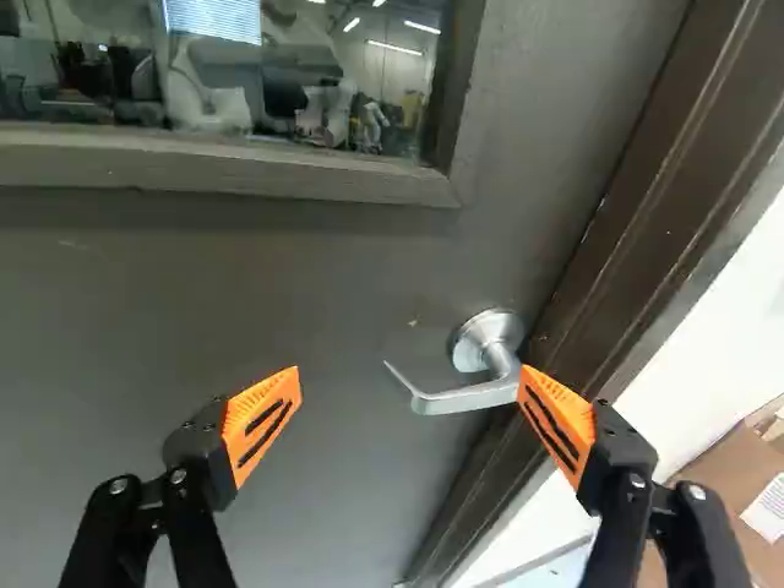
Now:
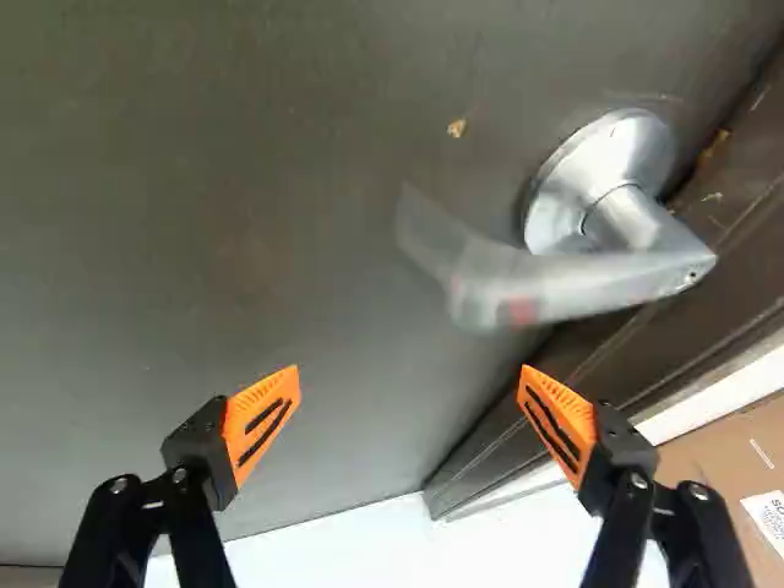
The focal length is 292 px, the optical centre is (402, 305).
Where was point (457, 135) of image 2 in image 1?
[412, 325]
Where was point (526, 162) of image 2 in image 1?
[448, 331]
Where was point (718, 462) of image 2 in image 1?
hidden
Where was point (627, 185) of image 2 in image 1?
[500, 342]
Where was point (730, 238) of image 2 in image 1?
[557, 362]
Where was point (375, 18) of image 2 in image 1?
[380, 296]
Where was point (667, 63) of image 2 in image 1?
[504, 292]
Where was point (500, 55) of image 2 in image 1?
[429, 300]
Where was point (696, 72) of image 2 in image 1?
[520, 293]
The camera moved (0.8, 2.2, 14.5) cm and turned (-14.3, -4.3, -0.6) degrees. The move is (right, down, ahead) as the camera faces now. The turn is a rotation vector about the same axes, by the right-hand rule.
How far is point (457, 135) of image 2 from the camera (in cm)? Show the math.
In image 1: (412, 325)
Lens distortion: small
Without the rotation = (412, 325) rotated by (14.3, 4.3, 0.6) degrees = (435, 252)
Parallax in y = 252 − 135 = 117 px
Pixels from centre = 252 − 305 = -53 px
Depth = (focal length × move down − pixels from centre × move ahead) / parallax = (292 × 2.2 − (-53) × 14.5) / 117 = (642.4 − (-768.5)) / 117 = 1410.9 / 117 = 12.1 cm
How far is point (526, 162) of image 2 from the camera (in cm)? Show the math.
In image 1: (448, 331)
Lens distortion: small
Without the rotation = (448, 331) rotated by (14.3, 4.3, 0.6) degrees = (472, 258)
Parallax in y = 258 − 162 = 96 px
Pixels from centre = 258 − 305 = -47 px
Depth = (focal length × move down − pixels from centre × move ahead) / parallax = (292 × 2.2 − (-47) × 14.5) / 96 = (642.4 − (-681.5)) / 96 = 1323.9 / 96 = 13.8 cm
